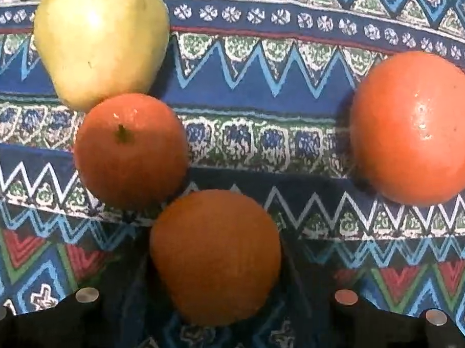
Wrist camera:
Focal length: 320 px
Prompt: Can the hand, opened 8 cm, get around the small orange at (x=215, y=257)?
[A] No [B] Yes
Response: B

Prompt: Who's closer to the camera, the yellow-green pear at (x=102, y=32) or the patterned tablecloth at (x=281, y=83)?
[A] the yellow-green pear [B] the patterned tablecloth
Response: A

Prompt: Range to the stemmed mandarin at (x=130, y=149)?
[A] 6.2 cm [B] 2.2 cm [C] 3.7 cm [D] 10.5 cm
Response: D

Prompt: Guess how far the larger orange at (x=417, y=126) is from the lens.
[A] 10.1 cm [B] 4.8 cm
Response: A

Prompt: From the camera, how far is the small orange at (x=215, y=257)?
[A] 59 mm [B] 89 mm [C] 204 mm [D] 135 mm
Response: B

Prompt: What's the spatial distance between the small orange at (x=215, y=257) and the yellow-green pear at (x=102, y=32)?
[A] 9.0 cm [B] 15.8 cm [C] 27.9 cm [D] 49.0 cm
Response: A

